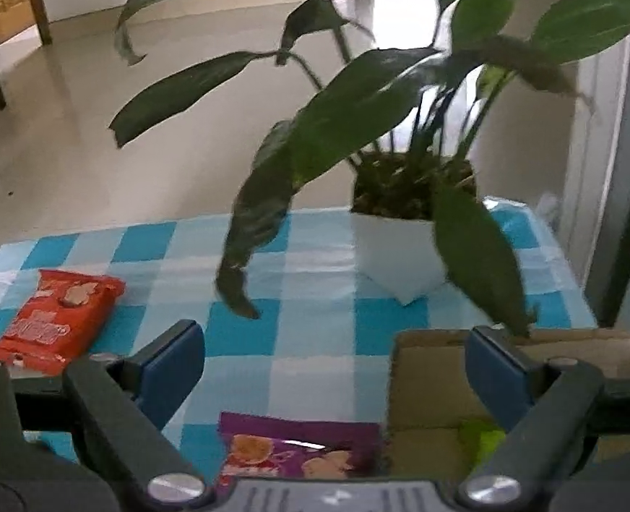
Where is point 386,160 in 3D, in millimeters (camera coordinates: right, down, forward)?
(50, -66, 370)

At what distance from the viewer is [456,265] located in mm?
253

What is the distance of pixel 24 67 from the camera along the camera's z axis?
2237 mm

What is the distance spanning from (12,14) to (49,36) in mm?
702

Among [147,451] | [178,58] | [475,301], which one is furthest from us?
[178,58]

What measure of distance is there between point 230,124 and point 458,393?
3.949ft

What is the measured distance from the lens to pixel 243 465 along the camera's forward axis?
275 millimetres

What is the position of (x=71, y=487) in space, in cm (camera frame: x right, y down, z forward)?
(-2.9, 2.8, 5.6)

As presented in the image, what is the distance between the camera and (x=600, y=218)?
485mm

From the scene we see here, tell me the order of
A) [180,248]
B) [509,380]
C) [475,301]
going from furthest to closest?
[180,248]
[475,301]
[509,380]

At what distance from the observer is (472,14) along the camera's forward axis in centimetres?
32.6

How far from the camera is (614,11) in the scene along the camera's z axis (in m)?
0.220

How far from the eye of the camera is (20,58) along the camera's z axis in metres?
2.400

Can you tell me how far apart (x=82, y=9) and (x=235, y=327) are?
2.722 metres

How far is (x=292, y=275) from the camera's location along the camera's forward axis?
0.431 m

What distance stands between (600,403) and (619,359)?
0.226 meters

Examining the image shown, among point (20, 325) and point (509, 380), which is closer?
point (509, 380)

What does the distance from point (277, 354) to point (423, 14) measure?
1982mm

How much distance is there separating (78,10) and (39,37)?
1.013ft

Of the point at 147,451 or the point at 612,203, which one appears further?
the point at 612,203

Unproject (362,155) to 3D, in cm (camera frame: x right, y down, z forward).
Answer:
(3.3, -7.0, 37.4)

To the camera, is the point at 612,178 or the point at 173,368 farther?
the point at 612,178

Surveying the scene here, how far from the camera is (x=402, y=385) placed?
282mm
